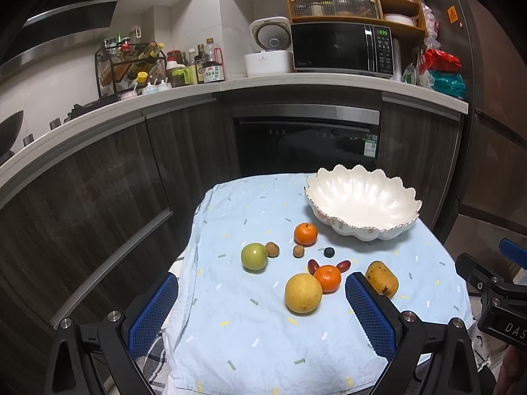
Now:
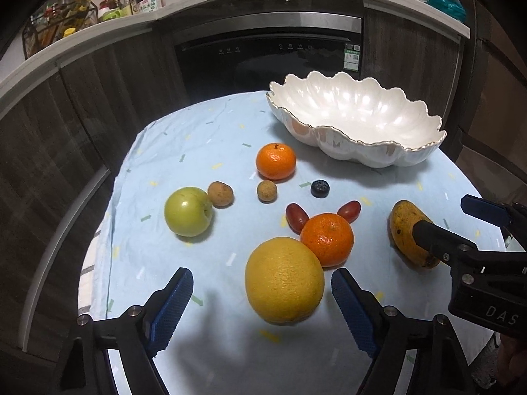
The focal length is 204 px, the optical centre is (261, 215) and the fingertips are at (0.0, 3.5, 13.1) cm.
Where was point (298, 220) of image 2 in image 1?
[314, 268]
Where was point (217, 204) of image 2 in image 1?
[269, 255]
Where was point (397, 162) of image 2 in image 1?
[380, 237]
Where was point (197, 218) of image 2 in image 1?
[261, 261]
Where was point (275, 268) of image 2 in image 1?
[300, 283]
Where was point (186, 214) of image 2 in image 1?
[255, 257]
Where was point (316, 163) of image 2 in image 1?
[329, 236]
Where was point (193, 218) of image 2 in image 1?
[258, 260]
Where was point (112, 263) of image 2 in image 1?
[197, 278]
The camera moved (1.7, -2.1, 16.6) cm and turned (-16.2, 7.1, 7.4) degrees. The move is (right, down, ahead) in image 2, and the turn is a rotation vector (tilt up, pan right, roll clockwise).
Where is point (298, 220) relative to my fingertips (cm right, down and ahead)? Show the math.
Same point in image 1: (314, 268)
Lens distortion: too large to triangulate
Depth by eye ≈ 18.1 cm
Right of the camera = (x − centre x) × depth ÷ focal length = (298 − 261) × 18.1 ÷ 204 = 3.3 cm
Down from the camera = (y − centre y) × depth ÷ focal length = (220 − 215) × 18.1 ÷ 204 = 0.4 cm
From the fingertips = (right, down, depth) − fingertips = (3.3, 0.4, 18.1) − (0.0, 3.5, 13.1) = (3.3, -3.1, 5.0) cm
Between the fingers? no
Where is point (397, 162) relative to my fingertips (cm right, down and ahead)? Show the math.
Same point in image 1: (380, 237)
Lens distortion: too large to triangulate
Depth by eye ≈ 19.5 cm
Right of the camera ≈ 16.1 cm
Down from the camera ≈ -6.3 cm
From the fingertips = (right, down, depth) − fingertips = (16.1, -6.3, 19.5) − (0.0, 3.5, 13.1) = (16.1, -9.8, 6.4) cm
Between the fingers? no
